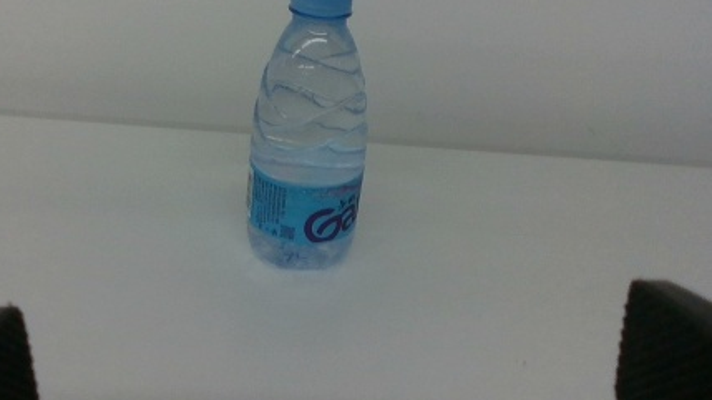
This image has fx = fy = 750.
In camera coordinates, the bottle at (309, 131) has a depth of 15.2 in.
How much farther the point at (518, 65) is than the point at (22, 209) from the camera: 7.0 in.
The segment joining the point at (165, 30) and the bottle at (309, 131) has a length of 10.5 in.
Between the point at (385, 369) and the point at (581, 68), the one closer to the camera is the point at (385, 369).
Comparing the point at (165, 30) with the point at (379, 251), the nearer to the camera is the point at (379, 251).
